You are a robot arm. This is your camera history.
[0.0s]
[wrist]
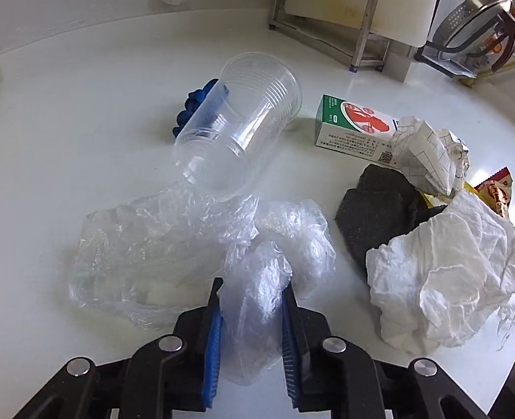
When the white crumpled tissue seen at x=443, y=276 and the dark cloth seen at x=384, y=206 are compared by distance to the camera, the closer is the white crumpled tissue.
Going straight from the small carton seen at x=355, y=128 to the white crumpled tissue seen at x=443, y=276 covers 5.8 inches.
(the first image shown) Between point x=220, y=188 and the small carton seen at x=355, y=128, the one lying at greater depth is the small carton seen at x=355, y=128.
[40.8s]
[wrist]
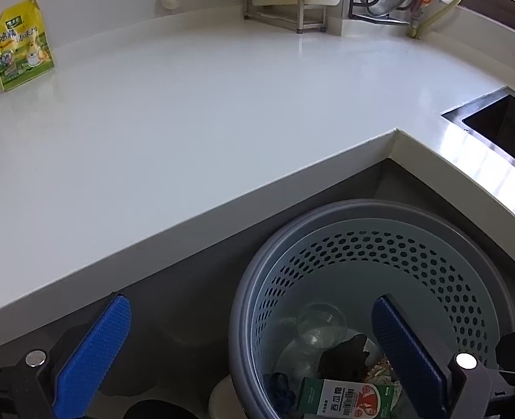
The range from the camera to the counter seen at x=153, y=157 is 9.3 inches.
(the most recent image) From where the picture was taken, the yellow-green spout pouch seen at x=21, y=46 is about 16.0 inches away.
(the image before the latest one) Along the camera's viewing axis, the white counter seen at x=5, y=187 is 6.7 inches out.
